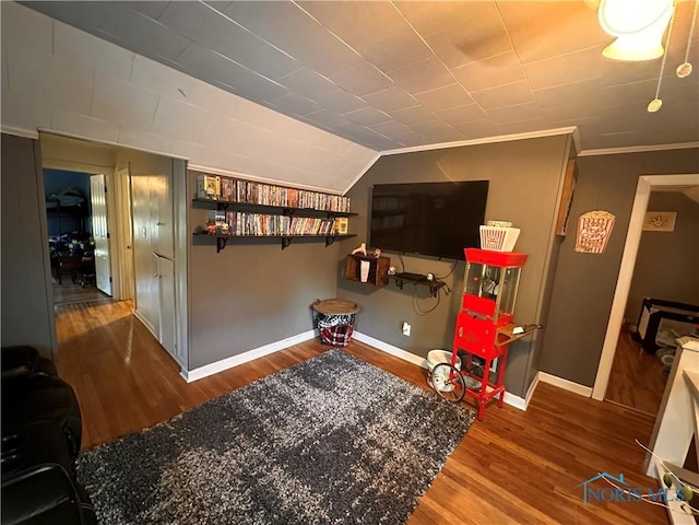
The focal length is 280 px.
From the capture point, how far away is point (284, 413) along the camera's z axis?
7.01 ft

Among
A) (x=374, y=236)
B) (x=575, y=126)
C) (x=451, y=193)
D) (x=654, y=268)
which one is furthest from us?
(x=654, y=268)

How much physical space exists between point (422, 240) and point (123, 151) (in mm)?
4144

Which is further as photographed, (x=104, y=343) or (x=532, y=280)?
(x=104, y=343)

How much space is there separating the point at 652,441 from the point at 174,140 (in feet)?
12.8

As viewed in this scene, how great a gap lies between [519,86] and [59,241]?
781cm

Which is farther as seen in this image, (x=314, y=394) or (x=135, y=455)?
(x=314, y=394)

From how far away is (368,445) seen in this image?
1897 mm

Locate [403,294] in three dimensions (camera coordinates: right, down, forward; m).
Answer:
(0.62, 0.37, 3.18)

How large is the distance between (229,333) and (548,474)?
108 inches

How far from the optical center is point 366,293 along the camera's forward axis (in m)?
3.52

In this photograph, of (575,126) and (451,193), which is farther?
(451,193)

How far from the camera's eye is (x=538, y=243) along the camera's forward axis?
2.30 m

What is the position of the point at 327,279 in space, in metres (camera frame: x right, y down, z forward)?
(-0.30, 0.22, 3.68)

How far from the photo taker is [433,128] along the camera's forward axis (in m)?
2.32

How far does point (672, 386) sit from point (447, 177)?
2169mm

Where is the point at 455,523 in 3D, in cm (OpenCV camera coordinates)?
(56, 136, 145)

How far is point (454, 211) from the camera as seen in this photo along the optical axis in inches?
105

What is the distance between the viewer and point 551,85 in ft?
5.07

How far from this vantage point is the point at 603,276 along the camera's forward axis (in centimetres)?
259

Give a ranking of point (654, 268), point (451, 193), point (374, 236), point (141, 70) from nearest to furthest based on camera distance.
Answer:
1. point (141, 70)
2. point (451, 193)
3. point (374, 236)
4. point (654, 268)

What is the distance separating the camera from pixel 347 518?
142 cm

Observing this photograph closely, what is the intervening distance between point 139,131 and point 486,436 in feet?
10.8
